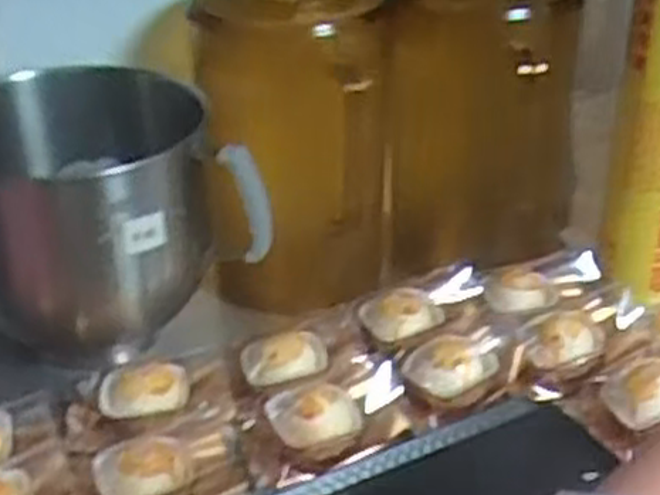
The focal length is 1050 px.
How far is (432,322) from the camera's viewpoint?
3.118 ft

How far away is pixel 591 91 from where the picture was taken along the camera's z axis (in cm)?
105.5

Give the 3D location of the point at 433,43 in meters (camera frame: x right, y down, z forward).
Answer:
(0.097, -0.191, 0.982)

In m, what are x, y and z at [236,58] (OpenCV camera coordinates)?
(-0.084, -0.170, 0.952)

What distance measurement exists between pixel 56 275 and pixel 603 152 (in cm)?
59.5

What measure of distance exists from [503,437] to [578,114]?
0.390 meters

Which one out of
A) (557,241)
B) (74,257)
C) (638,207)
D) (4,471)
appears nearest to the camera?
(4,471)

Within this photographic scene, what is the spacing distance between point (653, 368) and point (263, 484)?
1.089 feet

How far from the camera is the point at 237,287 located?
110.2 cm

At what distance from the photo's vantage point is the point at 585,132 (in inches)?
42.84

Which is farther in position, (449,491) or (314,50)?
(314,50)

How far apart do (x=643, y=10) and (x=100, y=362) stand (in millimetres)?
575

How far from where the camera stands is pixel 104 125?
100.2 cm

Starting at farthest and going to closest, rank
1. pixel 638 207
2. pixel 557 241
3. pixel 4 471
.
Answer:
1. pixel 557 241
2. pixel 638 207
3. pixel 4 471

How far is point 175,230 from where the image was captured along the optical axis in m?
0.930

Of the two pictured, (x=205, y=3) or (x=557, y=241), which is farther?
(x=557, y=241)

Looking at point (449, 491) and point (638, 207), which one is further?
point (638, 207)

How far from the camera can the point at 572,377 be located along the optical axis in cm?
89.2

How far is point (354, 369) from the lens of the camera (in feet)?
2.909

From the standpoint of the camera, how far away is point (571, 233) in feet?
3.907

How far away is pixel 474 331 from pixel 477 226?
235mm

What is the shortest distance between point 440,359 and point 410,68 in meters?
0.287

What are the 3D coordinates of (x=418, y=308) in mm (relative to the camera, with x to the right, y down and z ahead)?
(81, 56, 955)
